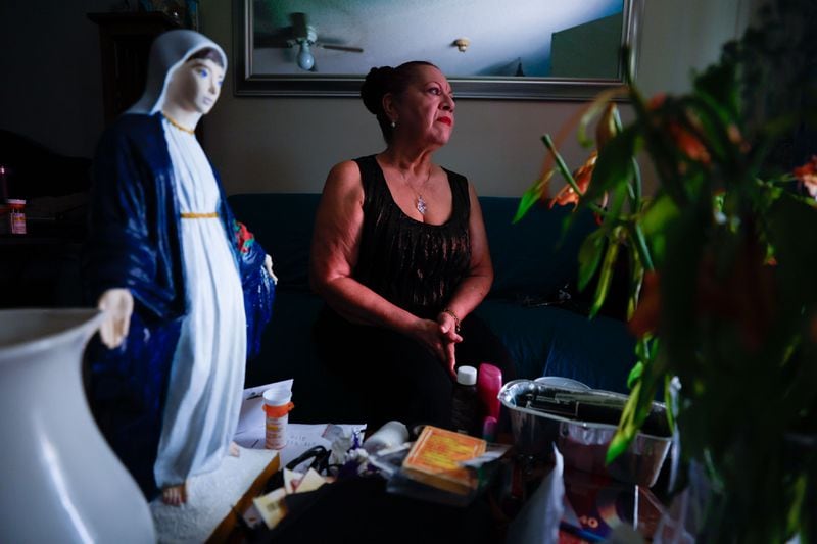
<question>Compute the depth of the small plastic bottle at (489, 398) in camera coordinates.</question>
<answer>100.9 cm</answer>
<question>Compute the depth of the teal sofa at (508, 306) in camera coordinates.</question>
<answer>184.8 cm</answer>
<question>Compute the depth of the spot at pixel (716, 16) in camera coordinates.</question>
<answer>212.4 cm</answer>
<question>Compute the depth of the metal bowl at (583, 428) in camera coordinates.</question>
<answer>81.7 cm</answer>
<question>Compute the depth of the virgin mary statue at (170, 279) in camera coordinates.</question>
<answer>66.4 cm</answer>
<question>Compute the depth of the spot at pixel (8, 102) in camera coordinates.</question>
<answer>221.9 cm</answer>
